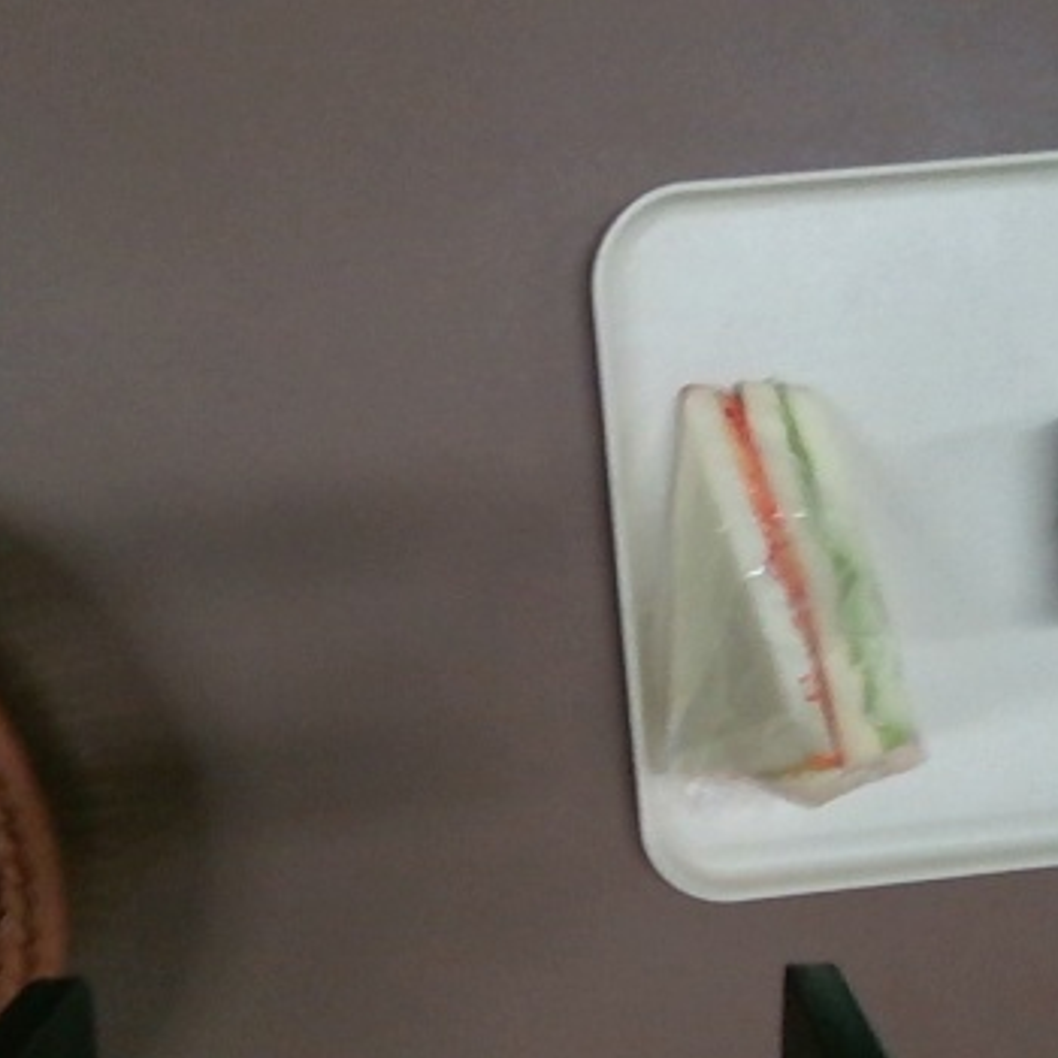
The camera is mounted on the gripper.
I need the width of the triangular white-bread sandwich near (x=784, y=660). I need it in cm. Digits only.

7.8

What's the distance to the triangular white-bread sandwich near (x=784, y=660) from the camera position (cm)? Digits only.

44.0

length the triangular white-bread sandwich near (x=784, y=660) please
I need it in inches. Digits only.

6.1

